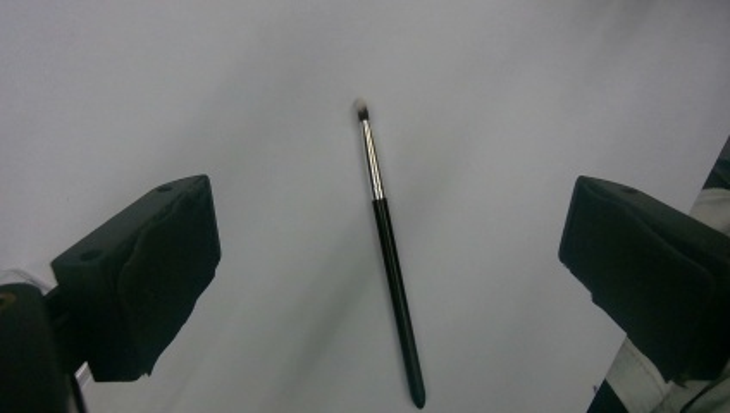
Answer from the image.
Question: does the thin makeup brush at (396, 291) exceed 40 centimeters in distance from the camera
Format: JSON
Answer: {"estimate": false}

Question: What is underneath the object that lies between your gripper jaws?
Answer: A plain pale surface.

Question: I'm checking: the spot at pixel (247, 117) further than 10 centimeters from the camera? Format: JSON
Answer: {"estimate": true}

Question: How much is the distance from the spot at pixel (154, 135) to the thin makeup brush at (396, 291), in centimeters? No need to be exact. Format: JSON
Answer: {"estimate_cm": 15}

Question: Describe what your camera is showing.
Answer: A thin brush with a black handle and a silver-coloured metal collar lies on a plain pale surface, with my two dark gripper jaws at either side.

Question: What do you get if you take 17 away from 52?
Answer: Taking 17 away from 52 leaves 35.

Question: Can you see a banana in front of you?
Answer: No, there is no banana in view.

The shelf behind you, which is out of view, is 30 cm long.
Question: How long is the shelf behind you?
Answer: The shelf behind me is 30 cm long.

